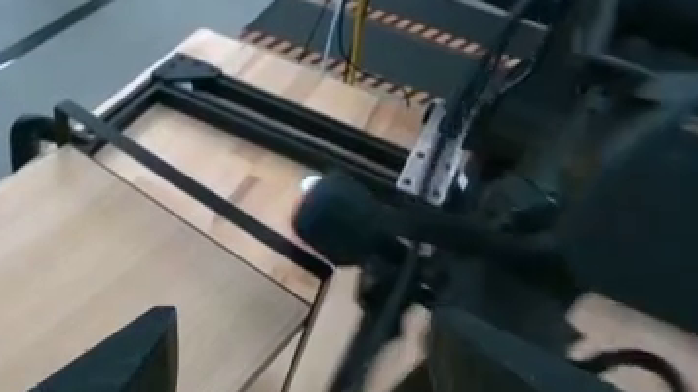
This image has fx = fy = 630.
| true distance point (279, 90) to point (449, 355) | 68.8 cm. |
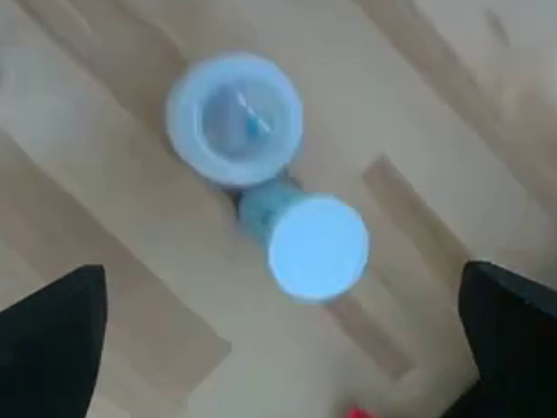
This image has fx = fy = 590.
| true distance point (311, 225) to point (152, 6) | 9.3 cm. |
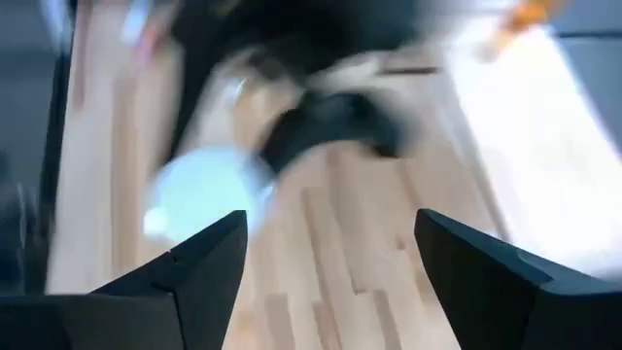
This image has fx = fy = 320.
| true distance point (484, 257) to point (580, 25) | 284.9 cm. |
